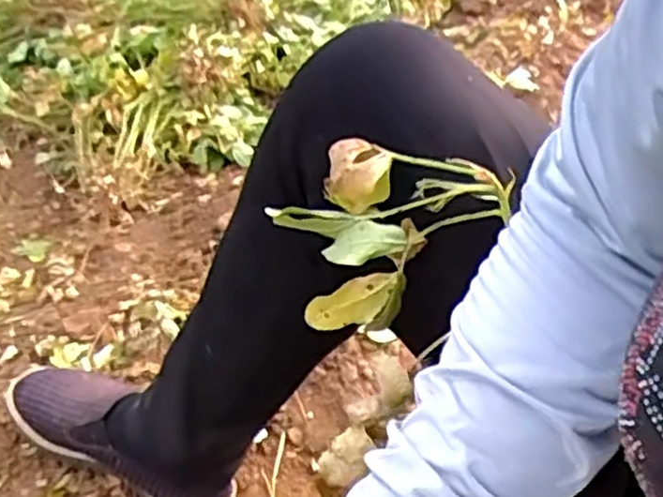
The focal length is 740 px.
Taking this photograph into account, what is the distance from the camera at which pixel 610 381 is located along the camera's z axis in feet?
1.051

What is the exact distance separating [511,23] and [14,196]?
117.6cm

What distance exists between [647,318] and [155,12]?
1520 mm

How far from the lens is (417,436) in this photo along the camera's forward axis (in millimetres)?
326

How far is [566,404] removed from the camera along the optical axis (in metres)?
0.321

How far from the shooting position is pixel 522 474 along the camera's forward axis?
0.316m

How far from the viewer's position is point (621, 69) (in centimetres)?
29.2

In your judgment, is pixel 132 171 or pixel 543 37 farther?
pixel 543 37

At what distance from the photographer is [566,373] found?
323 mm

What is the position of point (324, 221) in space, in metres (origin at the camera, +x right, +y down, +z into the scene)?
(-0.004, -0.014, 0.394)

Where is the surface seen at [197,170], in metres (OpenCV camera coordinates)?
(-0.239, -0.140, 1.309)

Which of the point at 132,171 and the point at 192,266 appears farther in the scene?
the point at 132,171

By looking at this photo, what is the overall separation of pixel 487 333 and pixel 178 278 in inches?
26.75

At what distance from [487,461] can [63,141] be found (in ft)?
3.647

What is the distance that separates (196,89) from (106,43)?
0.198m

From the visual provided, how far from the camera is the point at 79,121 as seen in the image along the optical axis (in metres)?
1.206

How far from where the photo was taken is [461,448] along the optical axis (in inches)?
12.28

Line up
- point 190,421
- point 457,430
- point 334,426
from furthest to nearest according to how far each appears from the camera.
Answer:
point 334,426 → point 190,421 → point 457,430

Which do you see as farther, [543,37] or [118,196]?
[543,37]

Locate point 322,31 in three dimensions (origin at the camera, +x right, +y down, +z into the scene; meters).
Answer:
(-0.022, -0.513, 1.738)

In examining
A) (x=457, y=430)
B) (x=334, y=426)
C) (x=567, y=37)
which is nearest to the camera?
(x=457, y=430)

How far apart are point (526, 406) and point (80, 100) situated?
3.631 feet

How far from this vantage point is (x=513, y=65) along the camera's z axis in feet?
5.096
